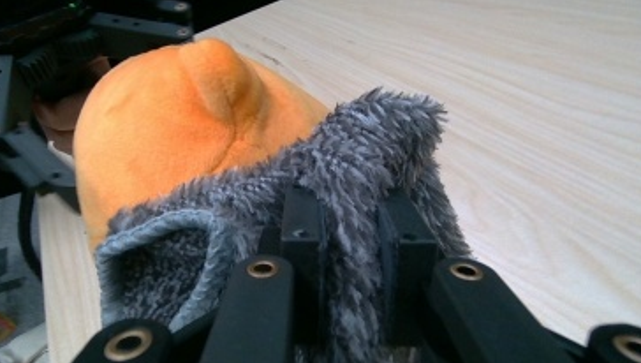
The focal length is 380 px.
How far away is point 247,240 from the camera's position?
92 mm

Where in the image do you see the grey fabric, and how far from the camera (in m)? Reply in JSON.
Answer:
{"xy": [346, 198], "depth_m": 0.089}

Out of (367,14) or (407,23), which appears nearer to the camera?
(407,23)

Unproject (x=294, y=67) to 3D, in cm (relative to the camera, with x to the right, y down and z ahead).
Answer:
(-2.8, -12.2, 40.9)

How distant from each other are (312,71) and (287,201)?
12.95 inches

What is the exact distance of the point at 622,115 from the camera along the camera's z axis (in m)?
0.267

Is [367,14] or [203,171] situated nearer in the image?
[203,171]

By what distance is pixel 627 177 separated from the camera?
227 millimetres

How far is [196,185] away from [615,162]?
0.248m

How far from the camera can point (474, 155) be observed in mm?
261

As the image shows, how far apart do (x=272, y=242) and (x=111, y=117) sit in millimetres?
74

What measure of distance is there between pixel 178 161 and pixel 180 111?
2.0 cm

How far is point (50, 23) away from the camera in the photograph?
0.185m

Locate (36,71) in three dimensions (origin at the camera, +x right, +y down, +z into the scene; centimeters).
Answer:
(-14.2, -5.5, 18.3)

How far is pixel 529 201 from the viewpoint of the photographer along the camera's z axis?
22.6 cm

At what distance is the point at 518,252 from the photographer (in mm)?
202

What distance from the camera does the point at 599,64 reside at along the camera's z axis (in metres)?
0.315
